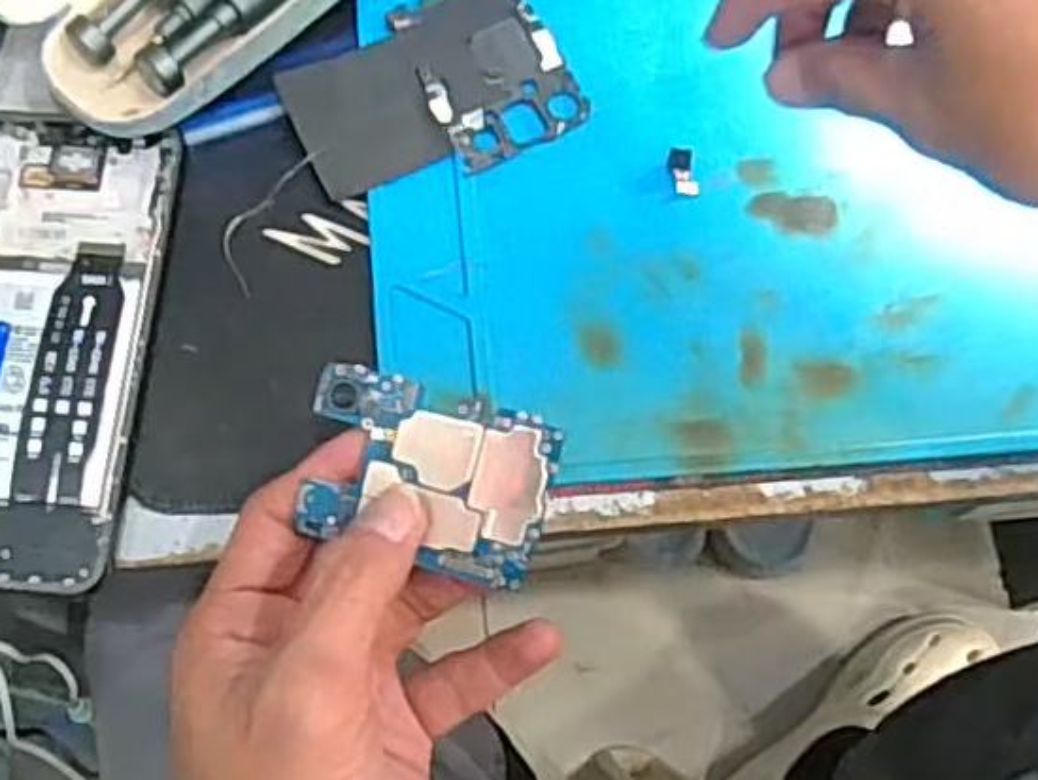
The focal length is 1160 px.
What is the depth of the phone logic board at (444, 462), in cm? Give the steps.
Edge pixels: (312, 407), (555, 473)
Actual size ≈ 6.7 cm
Size in the image = √((555 - 312)² + (473 - 407)²) = 252 px
Distance from the camera = focal length × actual size / size in the image = 1160 × 6.7 / 252 = 30.8 cm
